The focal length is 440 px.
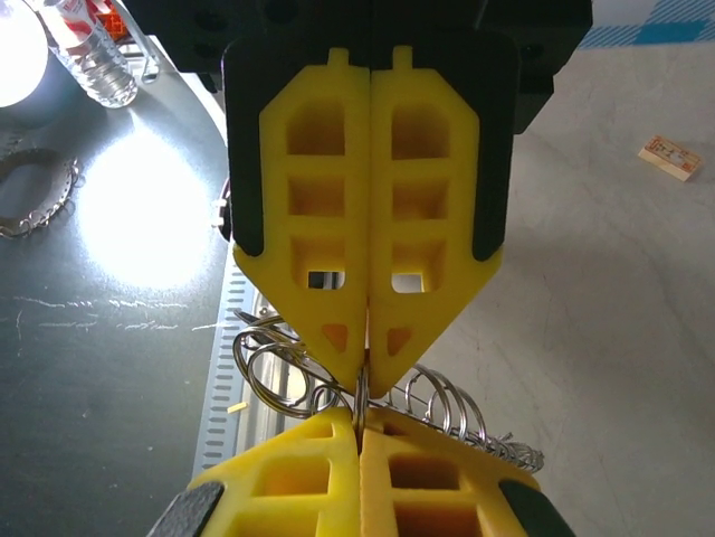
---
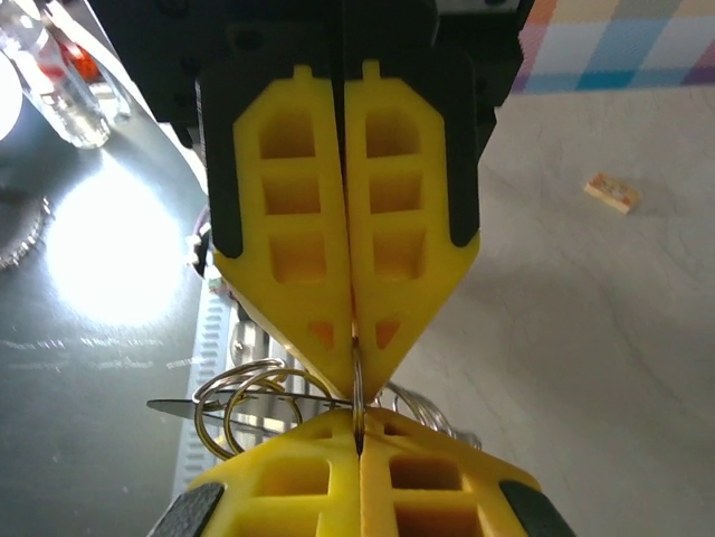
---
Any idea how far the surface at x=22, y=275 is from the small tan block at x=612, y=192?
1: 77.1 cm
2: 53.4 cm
1
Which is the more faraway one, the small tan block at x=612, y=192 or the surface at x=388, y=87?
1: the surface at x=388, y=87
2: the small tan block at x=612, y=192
2
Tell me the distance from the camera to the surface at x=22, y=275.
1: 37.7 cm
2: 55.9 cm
2
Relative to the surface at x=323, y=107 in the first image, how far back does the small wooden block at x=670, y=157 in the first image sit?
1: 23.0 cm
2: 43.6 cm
2
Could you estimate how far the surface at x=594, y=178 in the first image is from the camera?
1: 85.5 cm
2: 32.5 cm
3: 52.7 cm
3
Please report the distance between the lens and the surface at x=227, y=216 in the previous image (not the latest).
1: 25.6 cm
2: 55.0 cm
2
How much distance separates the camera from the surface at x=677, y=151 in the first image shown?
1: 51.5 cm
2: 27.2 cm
1
